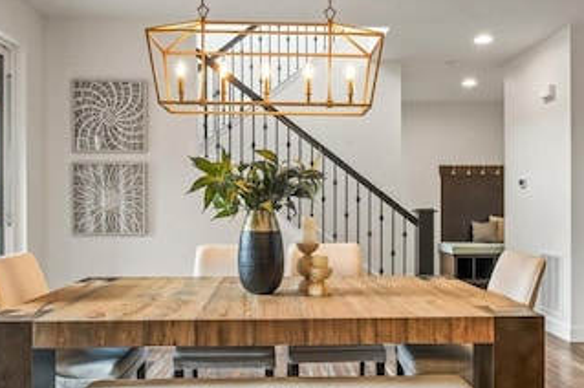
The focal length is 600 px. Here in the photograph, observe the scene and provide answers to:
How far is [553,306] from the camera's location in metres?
5.22

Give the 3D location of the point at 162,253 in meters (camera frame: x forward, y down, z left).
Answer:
(4.83, 0.48, 1.04)

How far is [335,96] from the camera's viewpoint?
6606 millimetres

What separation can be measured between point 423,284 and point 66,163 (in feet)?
10.3

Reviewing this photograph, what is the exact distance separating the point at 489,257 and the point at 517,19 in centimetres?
324

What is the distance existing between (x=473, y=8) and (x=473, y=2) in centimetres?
13

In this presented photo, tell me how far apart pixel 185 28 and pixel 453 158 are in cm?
672

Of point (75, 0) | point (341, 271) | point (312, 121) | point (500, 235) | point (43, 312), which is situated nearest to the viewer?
point (43, 312)

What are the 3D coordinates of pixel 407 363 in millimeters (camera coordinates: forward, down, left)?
(2635, 752, -512)

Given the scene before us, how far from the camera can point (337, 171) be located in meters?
6.30

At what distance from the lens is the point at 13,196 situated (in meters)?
4.38

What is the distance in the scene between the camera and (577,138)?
4882 mm

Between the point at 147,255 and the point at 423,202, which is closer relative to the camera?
the point at 147,255

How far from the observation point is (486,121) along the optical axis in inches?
343

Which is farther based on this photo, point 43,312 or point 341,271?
point 341,271

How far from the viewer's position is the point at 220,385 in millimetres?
2102

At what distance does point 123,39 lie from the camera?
4841 mm

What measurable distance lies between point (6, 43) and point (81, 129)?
32.2 inches

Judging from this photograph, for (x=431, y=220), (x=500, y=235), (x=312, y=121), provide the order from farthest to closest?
(x=500, y=235) → (x=312, y=121) → (x=431, y=220)

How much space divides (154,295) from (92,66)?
287cm

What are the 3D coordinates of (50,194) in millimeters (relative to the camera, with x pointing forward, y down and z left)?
(4781, 11, 1912)

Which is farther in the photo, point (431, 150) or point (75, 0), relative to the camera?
point (431, 150)

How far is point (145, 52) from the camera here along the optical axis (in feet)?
15.8
